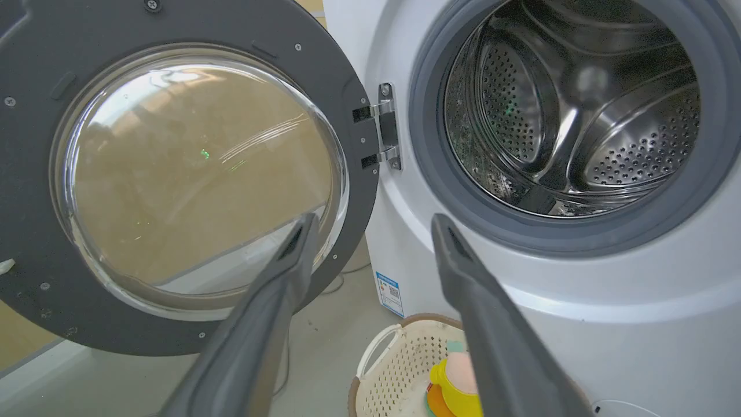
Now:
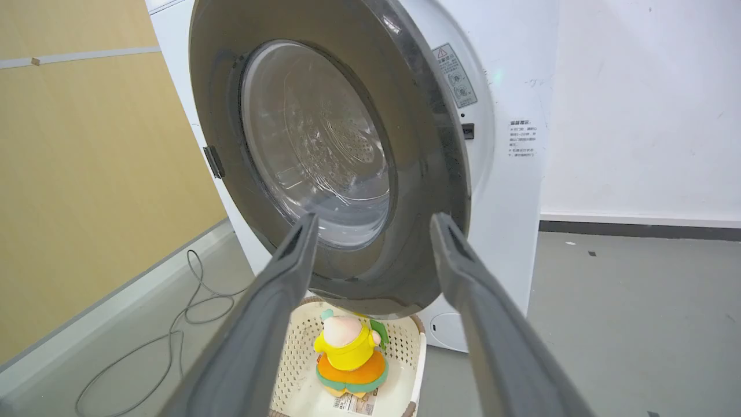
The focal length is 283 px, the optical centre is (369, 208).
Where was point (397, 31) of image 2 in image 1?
out of view
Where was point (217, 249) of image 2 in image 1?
hidden
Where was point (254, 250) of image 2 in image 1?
[378, 241]
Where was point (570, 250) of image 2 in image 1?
out of view
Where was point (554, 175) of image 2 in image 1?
out of view
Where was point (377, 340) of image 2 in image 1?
hidden
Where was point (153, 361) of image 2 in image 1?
hidden
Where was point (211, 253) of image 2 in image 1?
hidden
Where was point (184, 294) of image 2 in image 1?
hidden
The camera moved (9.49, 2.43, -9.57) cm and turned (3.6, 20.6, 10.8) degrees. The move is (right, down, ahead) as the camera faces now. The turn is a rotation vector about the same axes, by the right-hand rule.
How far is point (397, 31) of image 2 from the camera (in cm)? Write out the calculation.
Same point in image 1: out of view, so can't triangulate
Estimated depth ≈ 20.1 cm
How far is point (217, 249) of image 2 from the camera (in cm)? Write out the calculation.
Same point in image 1: hidden, so can't triangulate
Estimated depth ≈ 119.1 cm
